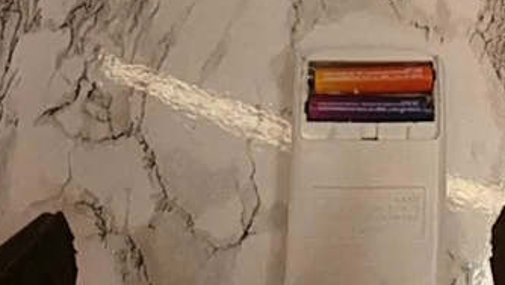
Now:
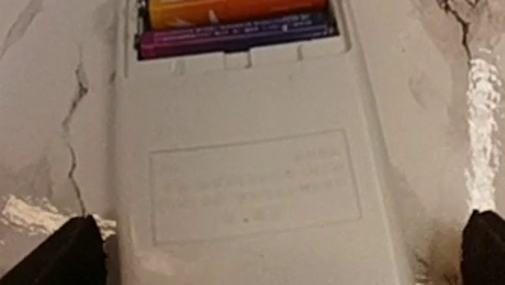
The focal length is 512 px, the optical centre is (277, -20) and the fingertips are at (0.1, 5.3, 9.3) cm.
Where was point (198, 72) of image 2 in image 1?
[344, 137]
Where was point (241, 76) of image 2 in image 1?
[370, 145]
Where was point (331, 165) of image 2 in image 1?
[413, 207]
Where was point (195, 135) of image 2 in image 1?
[338, 179]
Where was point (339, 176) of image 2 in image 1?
[416, 214]
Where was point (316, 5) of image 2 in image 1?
[424, 94]
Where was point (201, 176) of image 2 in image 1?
[339, 204]
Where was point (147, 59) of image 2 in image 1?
[313, 121]
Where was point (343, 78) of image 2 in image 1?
[431, 154]
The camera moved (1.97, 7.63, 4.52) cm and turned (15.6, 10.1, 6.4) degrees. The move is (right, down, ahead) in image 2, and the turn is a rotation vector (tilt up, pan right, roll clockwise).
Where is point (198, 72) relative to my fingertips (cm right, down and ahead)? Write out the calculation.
Same point in image 1: (344, 137)
Lens distortion: small
With the camera's turn undone = (344, 137) rotated by (-15.6, -10.1, -6.4) degrees = (283, 300)
Parallax in y = 300 - 72 = 228 px
Pixels from centre = 300 - (-20) = 320 px
Depth = (focal length * move down - pixels from centre * move ahead) / parallax = (512 * 7.63 - 320 * 4.52) / 228 = (3906.56 - 1446.4) / 228 = 2460.16 / 228 = 10.8 cm
Right of the camera = (x - centre x) * depth / focal length = (198 - 277) * 10.8 / 512 = -1.7 cm
Down from the camera = (y - centre y) * depth / focal length = (72 - (-20)) * 10.8 / 512 = 1.9 cm
From the fingertips = (right, down, depth) - fingertips = (-1.7, 1.9, 10.8) - (0.1, 5.3, 9.3) = (-1.8, -3.4, 1.5) cm
Between the fingers? no
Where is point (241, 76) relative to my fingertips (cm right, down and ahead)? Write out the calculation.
Same point in image 1: (370, 145)
Lens distortion: small
With the camera's turn undone = (370, 145) rotated by (-15.6, -10.1, -6.4) degrees = (313, 304)
Parallax in y = 304 - 76 = 228 px
Pixels from centre = 304 - (-20) = 324 px
Depth = (focal length * move down - pixels from centre * move ahead) / parallax = (512 * 7.63 - 324 * 4.52) / 228 = (3906.56 - 1464.48) / 228 = 2442.08 / 228 = 10.7 cm
Right of the camera = (x - centre x) * depth / focal length = (241 - 277) * 10.7 / 512 = -0.8 cm
Down from the camera = (y - centre y) * depth / focal length = (76 - (-20)) * 10.7 / 512 = 2.0 cm
From the fingertips = (right, down, depth) - fingertips = (-0.8, 2.0, 10.7) - (0.1, 5.3, 9.3) = (-0.9, -3.3, 1.4) cm
Between the fingers? no
